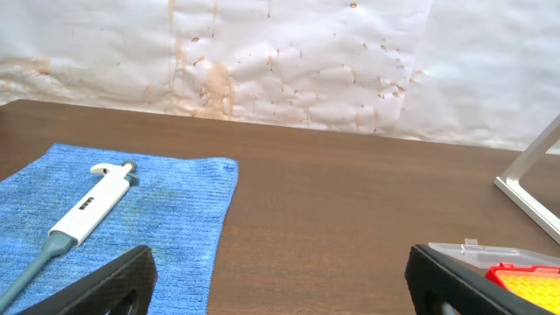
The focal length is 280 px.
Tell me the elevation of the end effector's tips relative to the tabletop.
17.1 centimetres.

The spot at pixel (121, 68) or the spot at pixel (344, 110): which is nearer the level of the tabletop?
The spot at pixel (344, 110).

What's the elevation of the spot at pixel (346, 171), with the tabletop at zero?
0.0 centimetres.

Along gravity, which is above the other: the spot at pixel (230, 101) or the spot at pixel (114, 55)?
The spot at pixel (114, 55).

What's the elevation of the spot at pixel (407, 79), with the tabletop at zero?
12.3 centimetres.

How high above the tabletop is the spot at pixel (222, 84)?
7.4 centimetres.

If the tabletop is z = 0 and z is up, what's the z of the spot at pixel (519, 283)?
5.2 centimetres.

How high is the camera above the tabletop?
25.1 centimetres.

